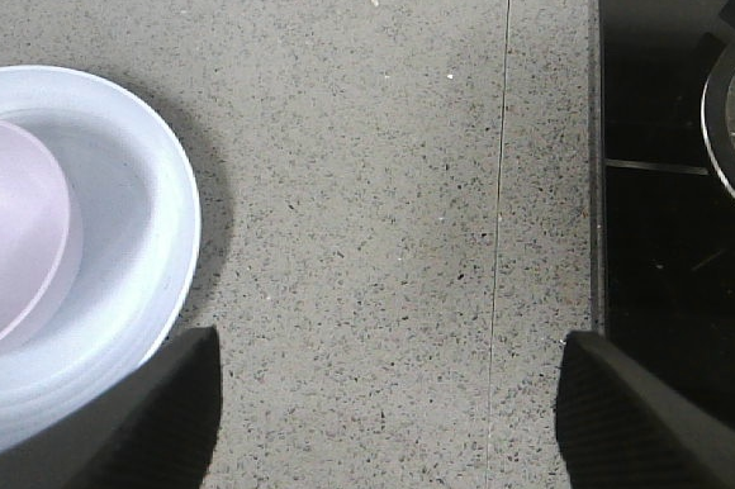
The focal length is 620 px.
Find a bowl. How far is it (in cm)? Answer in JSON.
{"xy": [36, 237], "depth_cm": 35.1}
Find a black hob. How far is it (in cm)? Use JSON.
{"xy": [697, 6], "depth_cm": 42.7}
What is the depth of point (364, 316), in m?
0.345
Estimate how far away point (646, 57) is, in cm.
41.2
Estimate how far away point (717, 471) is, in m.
0.072
